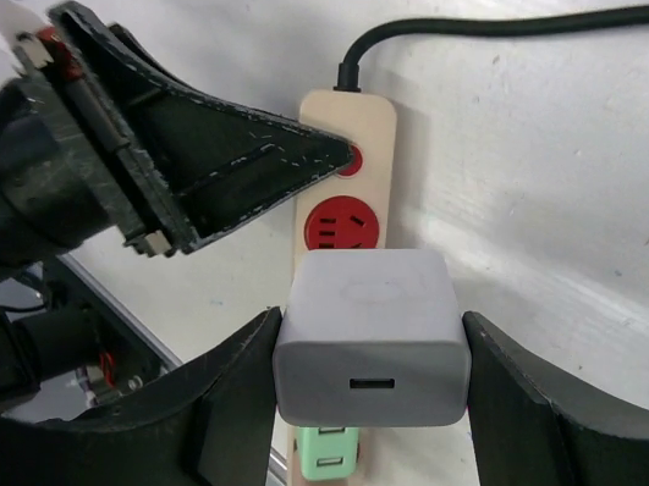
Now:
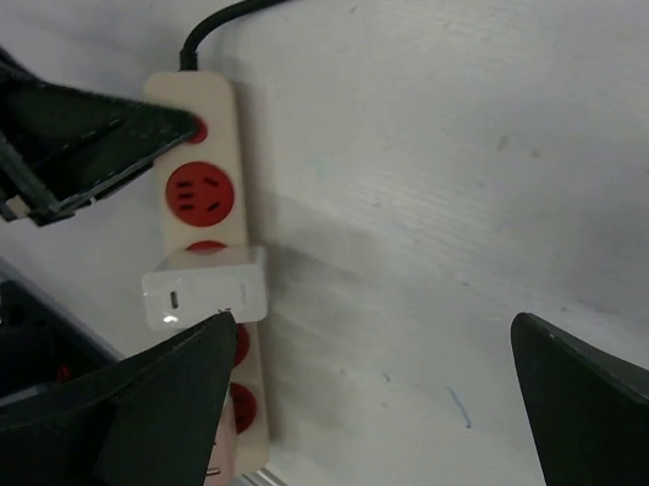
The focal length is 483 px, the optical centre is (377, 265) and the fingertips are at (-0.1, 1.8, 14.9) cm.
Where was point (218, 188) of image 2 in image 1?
[362, 228]
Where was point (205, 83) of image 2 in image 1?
[369, 109]
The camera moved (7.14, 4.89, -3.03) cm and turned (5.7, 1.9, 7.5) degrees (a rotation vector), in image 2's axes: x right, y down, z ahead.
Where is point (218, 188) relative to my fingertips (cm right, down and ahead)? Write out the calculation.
In image 1: (362, 228)
Lens distortion: small
With the camera's turn undone = (362, 228) rotated by (-5.7, -1.9, -7.5) degrees = (344, 279)
Shift in x = 344 - 218 = 126 px
Pixels from centre = 344 - 377 = -33 px
Depth = (focal length * move right - pixels from centre * move ahead) / shift = (483 * 7.14 - (-33) * (-3.03)) / 126 = (3448.62 - 99.99) / 126 = 3348.63 / 126 = 26.6 cm
Right of the camera = (x - centre x) * depth / focal length = (218 - 377) * 26.6 / 483 = -8.8 cm
Down from the camera = (y - centre y) * depth / focal length = (188 - 265) * 26.6 / 483 = -4.2 cm
From the fingertips = (right, down, depth) - fingertips = (-8.8, -4.2, 26.6) - (-0.1, 1.8, 14.9) = (-8.7, -6.0, 11.7) cm
Would the fingertips close on that exact spot? no
